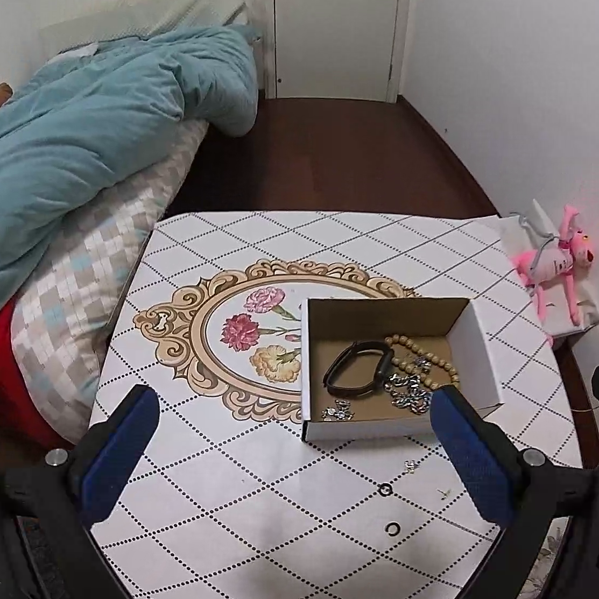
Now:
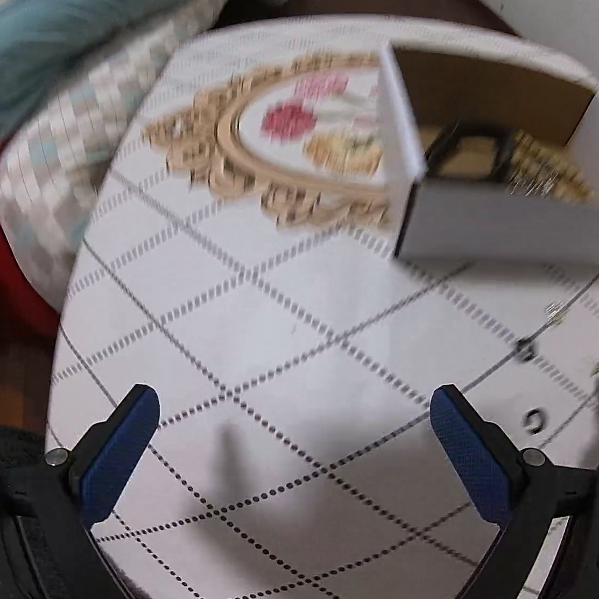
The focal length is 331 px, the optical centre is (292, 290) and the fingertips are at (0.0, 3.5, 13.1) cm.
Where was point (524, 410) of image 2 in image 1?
[384, 523]
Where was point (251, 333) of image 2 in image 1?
[218, 480]
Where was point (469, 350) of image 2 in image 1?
[349, 489]
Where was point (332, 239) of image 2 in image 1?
[266, 426]
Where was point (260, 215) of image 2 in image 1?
[222, 407]
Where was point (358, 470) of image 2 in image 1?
[282, 555]
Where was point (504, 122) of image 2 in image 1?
[395, 329]
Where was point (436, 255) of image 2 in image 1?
[328, 439]
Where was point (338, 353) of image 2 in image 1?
[269, 493]
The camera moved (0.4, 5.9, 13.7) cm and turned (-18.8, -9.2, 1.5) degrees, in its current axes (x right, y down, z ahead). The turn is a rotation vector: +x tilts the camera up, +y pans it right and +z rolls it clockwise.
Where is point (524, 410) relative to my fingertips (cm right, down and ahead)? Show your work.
In image 1: (384, 523)
Lens distortion: too large to triangulate
Estimated depth ~ 13.9 cm
Right of the camera ~ 12.7 cm
Down from the camera ~ 6.6 cm
Offset = (right, down, depth) - fingertips = (12.7, 6.6, 13.9) - (0.0, 3.5, 13.1) = (12.7, 3.1, 0.8) cm
Between the fingers? no
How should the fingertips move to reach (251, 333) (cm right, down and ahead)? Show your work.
In image 1: (218, 480)
Lens distortion: too large to triangulate
Estimated depth ~ 17.8 cm
Right of the camera = (x - centre x) * depth / focal length = (251 - 292) * 17.8 / 331 = -2.2 cm
Down from the camera = (y - centre y) * depth / focal length = (333 - 290) * 17.8 / 331 = 2.3 cm
Offset = (right, down, depth) - fingertips = (-2.2, 2.3, 17.8) - (0.0, 3.5, 13.1) = (-2.2, -1.2, 4.7) cm
Between the fingers? no
